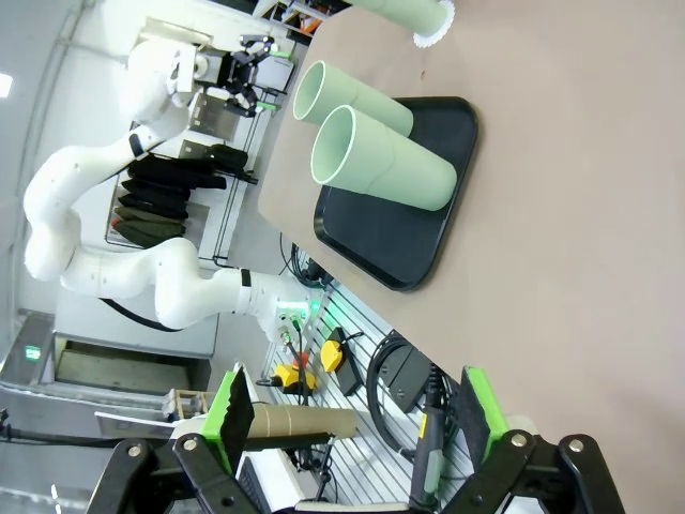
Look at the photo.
what depth is the spot at pixel [202, 177] at
a. 1.73 metres
b. 2.99 metres
=> b
Please tell me the depth of the spot at pixel [523, 330] as seen from the camera.
a. 0.34 metres
b. 0.51 metres
=> a
I'm trying to figure out if the spot at pixel [382, 387] or the spot at pixel [110, 323] is closer to the camera. Which?
a. the spot at pixel [110, 323]
b. the spot at pixel [382, 387]
=> b
distance from camera to the spot at pixel [183, 276]?
a. 1.11 metres
b. 0.56 metres
c. 0.79 metres
=> c
The spot at pixel [523, 330] is how far from the spot at pixel [202, 177]?
a. 3.03 metres
b. 5.91 metres
=> a
Distance of the spot at pixel [48, 288] from the lens?
a. 6.92 metres
b. 3.00 metres
c. 4.55 metres
d. 1.97 metres
=> b
